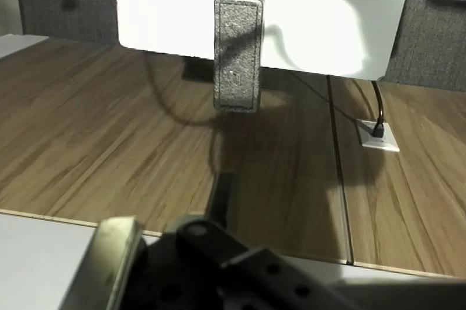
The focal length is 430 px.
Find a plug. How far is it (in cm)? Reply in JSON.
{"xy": [380, 133], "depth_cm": 95.4}
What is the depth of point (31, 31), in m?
1.479
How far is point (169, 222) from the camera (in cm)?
63.5
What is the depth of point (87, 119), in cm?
91.3
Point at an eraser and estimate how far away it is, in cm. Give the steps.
Position in the image: (238, 53)
Edges: (214, 51), (260, 53)
Size in pixels = √((260 - 214)² + (53 - 51)²) = 46 px
True size ≈ 4.7 cm
Depth = focal length · true size / size in pixels = 430 · 4.7 / 46 = 43.9 cm
